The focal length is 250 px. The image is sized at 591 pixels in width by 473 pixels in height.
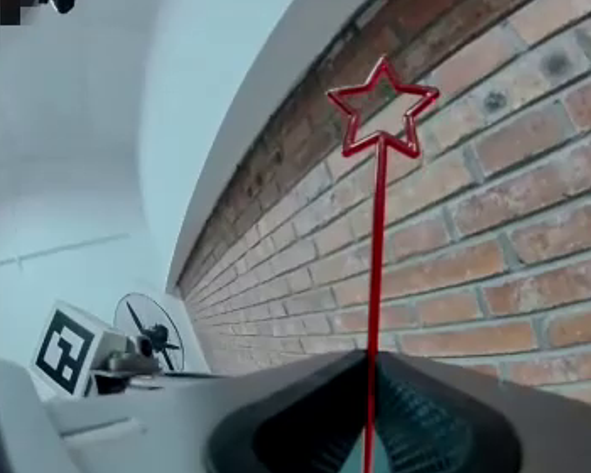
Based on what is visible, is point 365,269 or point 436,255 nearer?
point 436,255

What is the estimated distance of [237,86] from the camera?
41.7 cm

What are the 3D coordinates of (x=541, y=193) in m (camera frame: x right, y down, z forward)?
(0.261, -0.048, 0.190)

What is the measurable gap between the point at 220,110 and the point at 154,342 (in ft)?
6.82

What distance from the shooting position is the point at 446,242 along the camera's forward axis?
301 millimetres

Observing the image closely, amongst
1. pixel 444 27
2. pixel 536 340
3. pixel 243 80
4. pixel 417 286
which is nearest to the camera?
pixel 536 340

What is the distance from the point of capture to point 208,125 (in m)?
0.56

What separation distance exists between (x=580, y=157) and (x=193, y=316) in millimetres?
2590

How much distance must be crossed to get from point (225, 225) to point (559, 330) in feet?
3.30

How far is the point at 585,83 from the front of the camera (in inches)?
4.84

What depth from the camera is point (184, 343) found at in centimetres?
249.7

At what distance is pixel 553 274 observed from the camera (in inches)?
7.49

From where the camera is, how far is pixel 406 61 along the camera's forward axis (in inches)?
11.54

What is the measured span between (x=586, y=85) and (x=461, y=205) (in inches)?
8.08

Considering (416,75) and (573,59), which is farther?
(416,75)

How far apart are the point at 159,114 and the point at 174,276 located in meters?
1.24

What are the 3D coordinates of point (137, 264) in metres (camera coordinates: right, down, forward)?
(-1.629, 0.281, 2.576)

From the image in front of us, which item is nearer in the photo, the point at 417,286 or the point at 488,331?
the point at 488,331

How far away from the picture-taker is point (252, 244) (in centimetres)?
82.6

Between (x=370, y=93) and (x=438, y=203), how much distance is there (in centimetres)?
20.6

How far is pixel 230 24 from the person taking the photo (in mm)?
424

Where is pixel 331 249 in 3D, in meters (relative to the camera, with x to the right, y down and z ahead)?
(0.071, 0.026, 0.509)

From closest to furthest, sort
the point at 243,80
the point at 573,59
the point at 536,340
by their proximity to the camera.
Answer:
the point at 573,59 < the point at 536,340 < the point at 243,80
